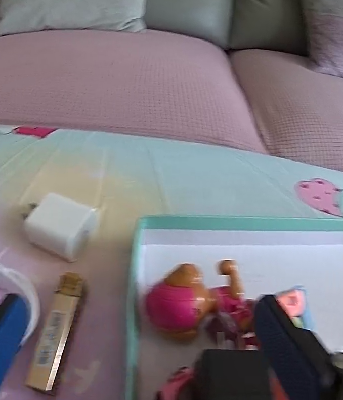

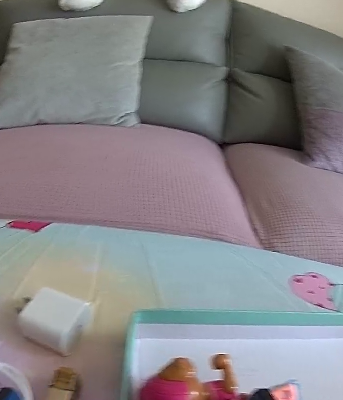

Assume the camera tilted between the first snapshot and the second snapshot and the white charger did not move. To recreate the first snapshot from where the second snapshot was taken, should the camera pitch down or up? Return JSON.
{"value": "down"}

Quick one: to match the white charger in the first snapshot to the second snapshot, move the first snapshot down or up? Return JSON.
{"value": "down"}

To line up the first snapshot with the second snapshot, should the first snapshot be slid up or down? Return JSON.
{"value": "down"}

